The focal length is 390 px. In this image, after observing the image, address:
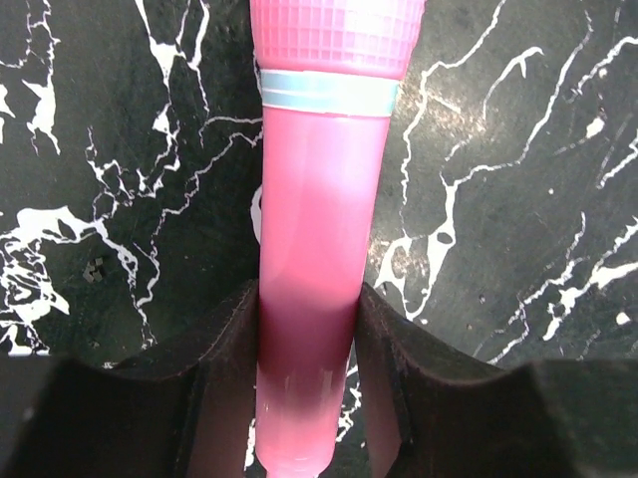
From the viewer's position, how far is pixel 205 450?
0.069 m

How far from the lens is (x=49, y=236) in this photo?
13.8 cm

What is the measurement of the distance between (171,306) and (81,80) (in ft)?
0.275

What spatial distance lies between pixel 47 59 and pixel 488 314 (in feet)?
0.608

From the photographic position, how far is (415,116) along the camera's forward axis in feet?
0.438

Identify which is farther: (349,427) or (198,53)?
(349,427)

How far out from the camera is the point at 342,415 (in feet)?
0.590

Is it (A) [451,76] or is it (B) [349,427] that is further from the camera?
(B) [349,427]

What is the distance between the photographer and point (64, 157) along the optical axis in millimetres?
129

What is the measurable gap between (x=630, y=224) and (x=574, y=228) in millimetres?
24

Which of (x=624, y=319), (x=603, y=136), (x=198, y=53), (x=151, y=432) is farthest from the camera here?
(x=624, y=319)

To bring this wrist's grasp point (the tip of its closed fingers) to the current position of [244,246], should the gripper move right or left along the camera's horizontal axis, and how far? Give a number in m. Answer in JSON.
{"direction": "left", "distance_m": 0.023}

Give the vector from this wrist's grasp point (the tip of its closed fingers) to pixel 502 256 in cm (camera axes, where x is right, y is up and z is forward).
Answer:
(7.9, 1.2, 0.7)

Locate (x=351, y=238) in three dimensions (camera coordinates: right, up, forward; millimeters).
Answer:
(11, 1, 111)

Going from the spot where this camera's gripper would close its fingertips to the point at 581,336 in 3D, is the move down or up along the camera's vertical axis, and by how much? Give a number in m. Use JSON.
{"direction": "down", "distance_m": 0.024}

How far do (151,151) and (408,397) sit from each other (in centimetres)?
11.0

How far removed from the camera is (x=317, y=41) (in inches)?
3.40

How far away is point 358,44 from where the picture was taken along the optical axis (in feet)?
0.285

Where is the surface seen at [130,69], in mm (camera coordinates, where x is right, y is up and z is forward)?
(-57, 54, 121)

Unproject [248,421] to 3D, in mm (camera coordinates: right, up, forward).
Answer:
(-18, -52, 113)

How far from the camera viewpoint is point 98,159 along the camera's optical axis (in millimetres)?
130

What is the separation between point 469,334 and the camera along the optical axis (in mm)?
169

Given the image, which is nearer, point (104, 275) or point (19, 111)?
point (19, 111)

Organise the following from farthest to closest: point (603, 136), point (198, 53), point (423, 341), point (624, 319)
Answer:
point (624, 319), point (603, 136), point (198, 53), point (423, 341)

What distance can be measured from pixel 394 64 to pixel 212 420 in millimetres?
88

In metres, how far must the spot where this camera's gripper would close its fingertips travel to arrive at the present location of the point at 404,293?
0.041

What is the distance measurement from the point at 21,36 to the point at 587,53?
0.181 metres
